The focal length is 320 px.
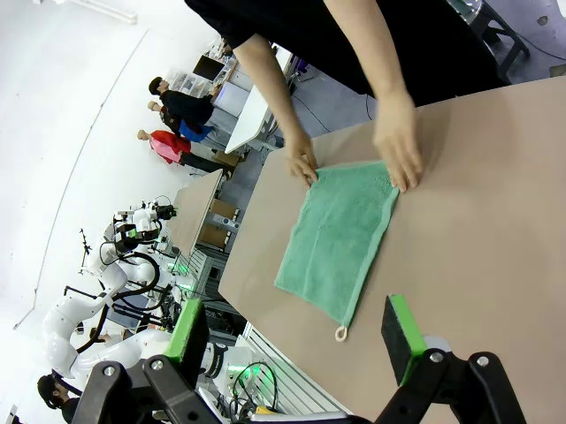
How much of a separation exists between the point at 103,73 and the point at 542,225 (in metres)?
5.677

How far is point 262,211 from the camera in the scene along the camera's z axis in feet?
3.661

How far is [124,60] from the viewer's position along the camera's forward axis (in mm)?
4410

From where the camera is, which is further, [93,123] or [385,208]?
[93,123]

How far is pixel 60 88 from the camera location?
4023mm

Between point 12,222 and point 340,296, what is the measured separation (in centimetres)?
573.5

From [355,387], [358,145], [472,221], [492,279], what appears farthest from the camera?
[358,145]

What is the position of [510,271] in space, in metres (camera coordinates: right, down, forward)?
(0.295, 0.071, 0.343)

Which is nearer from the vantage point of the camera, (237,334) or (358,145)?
(358,145)

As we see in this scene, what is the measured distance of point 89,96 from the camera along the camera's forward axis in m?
4.286

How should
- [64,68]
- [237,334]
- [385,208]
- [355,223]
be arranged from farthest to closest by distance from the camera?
[64,68] > [237,334] > [355,223] > [385,208]

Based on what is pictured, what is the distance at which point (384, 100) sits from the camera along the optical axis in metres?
0.523

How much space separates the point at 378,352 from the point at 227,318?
2.264m

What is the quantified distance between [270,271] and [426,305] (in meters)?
0.526

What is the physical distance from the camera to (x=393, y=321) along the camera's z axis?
132 millimetres

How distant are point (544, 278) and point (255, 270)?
0.807 m

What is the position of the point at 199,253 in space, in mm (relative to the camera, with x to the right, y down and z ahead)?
(-608, 262, 2243)

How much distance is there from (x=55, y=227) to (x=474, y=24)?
5775 millimetres

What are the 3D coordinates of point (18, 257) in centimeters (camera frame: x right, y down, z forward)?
(-453.6, 68.5, 410.6)

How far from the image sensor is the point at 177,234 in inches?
100.34

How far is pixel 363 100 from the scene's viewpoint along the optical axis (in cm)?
250.8

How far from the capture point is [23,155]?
3.920 m

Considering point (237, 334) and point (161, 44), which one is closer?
point (237, 334)
